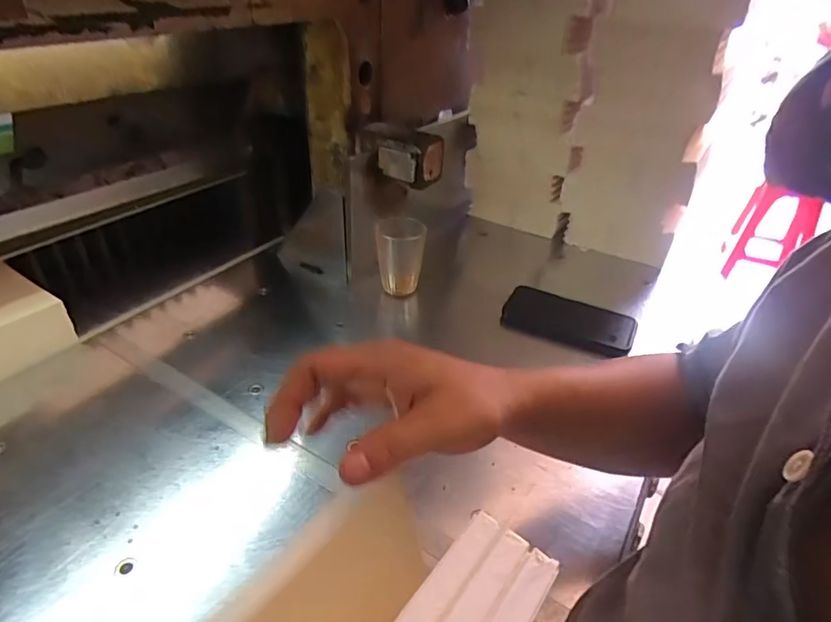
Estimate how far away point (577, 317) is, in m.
0.66
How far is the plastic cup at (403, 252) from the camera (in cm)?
70.0
